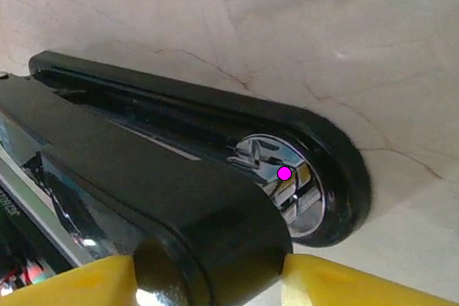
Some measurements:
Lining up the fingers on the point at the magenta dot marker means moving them 0.02 m to the right and 0.01 m up.
